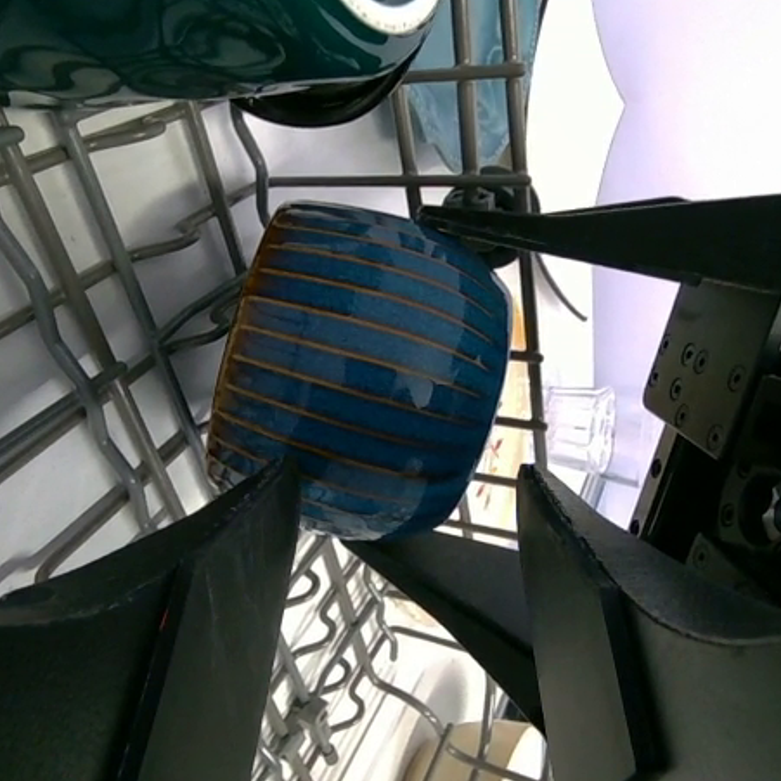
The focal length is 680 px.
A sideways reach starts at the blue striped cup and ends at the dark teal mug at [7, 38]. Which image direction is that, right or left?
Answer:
Left
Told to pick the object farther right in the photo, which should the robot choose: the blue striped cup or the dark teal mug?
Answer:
The blue striped cup
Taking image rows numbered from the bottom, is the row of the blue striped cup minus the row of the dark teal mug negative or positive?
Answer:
Negative
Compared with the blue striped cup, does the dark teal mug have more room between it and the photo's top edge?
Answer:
No
